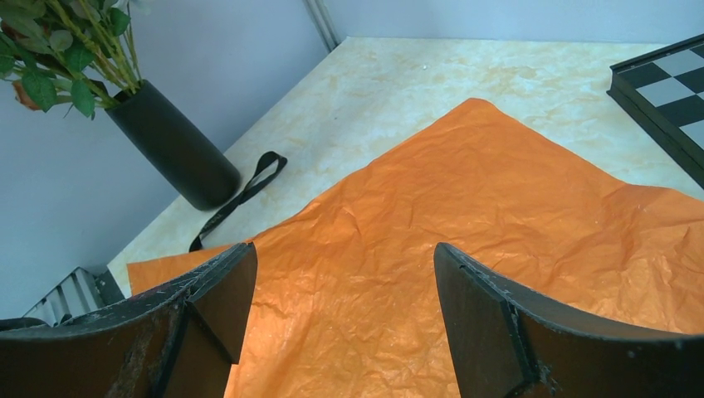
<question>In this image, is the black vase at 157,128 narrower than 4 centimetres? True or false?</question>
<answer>false</answer>
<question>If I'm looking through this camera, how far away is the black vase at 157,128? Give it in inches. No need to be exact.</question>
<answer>20 inches</answer>
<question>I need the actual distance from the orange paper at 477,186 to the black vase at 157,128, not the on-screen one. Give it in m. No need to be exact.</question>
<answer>0.45 metres</answer>
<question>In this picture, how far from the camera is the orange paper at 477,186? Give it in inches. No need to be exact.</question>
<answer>17 inches</answer>
